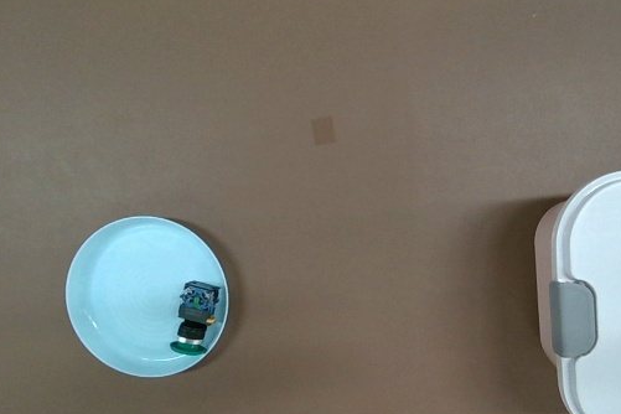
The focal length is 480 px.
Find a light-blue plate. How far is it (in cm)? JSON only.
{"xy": [133, 267], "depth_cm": 55.4}
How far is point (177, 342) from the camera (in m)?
0.533
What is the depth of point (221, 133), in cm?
53.8
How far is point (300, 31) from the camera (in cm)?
52.6
